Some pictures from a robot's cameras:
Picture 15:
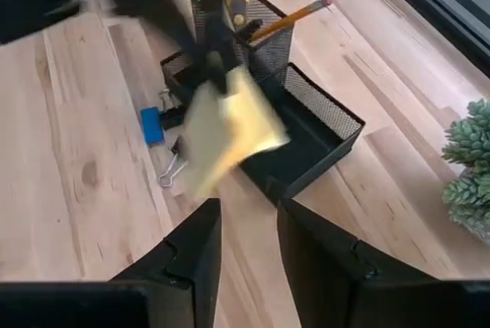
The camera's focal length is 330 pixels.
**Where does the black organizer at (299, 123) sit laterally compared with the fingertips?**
0.074 m right or so.

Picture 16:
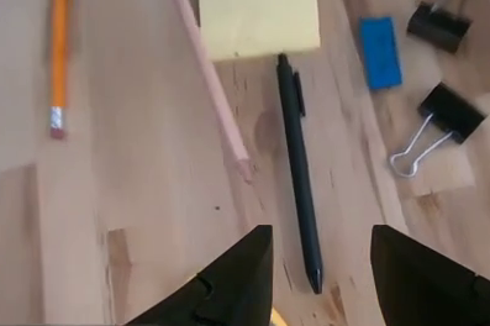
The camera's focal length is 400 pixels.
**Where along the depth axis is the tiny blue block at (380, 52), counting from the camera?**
It's about 0.241 m away.

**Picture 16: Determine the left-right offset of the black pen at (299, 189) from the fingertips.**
About 0.005 m left.

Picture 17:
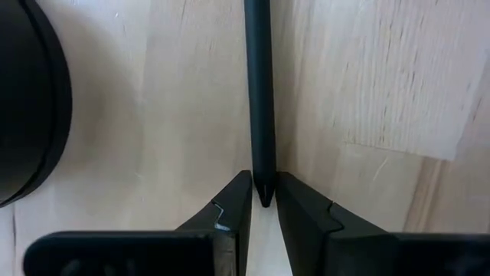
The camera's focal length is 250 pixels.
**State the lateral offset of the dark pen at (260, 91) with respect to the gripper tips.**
Approximately 0.005 m left.

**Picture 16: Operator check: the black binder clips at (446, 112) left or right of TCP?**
Hmm, right.

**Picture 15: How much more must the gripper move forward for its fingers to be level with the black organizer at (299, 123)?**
I'd say 0.256 m.

